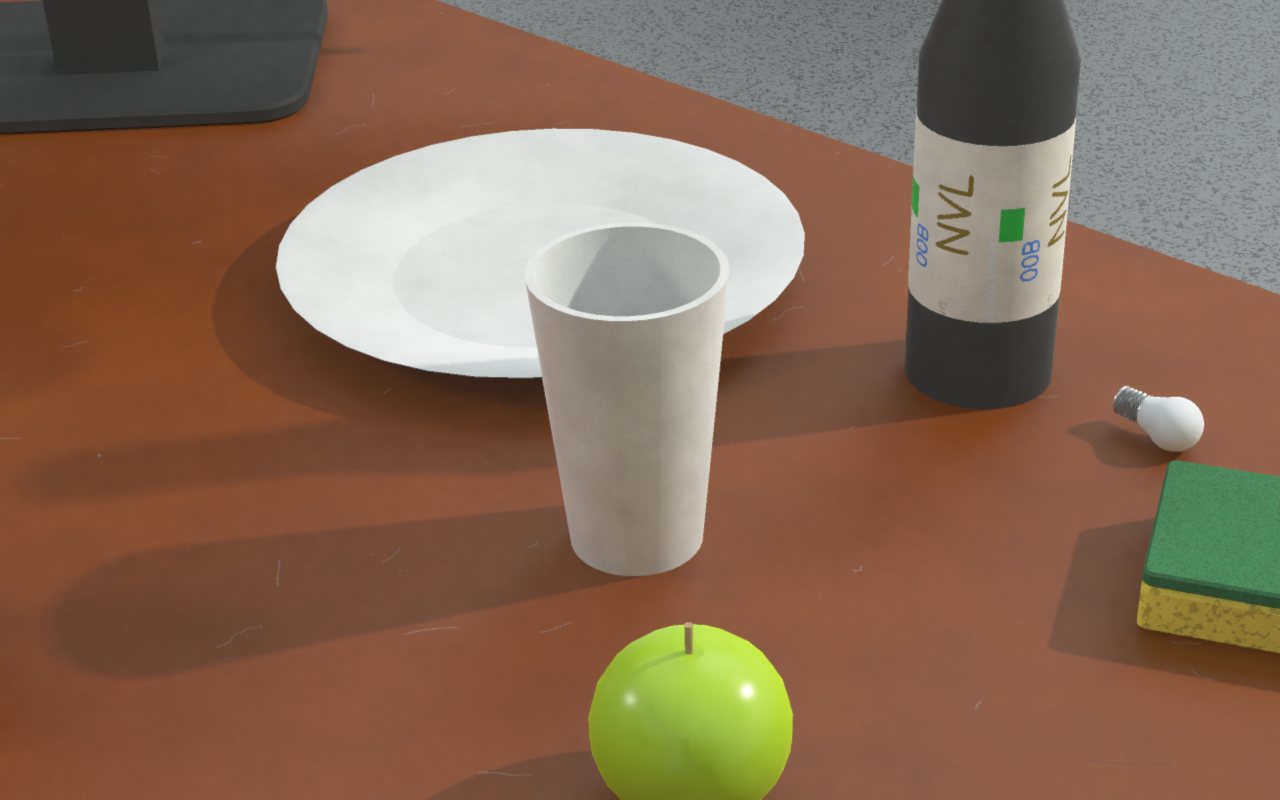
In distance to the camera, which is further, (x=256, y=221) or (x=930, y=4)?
(x=930, y=4)

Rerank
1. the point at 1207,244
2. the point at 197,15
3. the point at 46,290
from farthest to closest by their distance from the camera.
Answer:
1. the point at 1207,244
2. the point at 197,15
3. the point at 46,290

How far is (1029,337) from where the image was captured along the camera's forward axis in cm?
80.3

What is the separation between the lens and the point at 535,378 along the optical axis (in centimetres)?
84.6

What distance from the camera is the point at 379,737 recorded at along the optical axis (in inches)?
26.06

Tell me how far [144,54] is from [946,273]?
0.514 meters

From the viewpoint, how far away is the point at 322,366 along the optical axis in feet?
2.820

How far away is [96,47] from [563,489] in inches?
19.91

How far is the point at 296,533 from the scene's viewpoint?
0.759 metres

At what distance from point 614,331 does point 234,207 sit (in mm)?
380

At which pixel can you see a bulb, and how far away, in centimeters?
(1162, 418), 77.6 centimeters

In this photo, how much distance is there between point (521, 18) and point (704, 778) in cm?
265.3

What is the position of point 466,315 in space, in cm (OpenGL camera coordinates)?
(-7.5, 3.6, -88.4)

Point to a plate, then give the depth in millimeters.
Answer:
(477, 223), 957 millimeters

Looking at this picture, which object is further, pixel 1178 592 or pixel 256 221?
pixel 256 221

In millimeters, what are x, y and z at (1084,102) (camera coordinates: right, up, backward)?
(612, 410, -2822)

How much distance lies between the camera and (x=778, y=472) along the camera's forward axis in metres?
0.783

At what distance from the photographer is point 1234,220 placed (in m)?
2.515

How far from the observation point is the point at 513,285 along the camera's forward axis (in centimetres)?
90.6
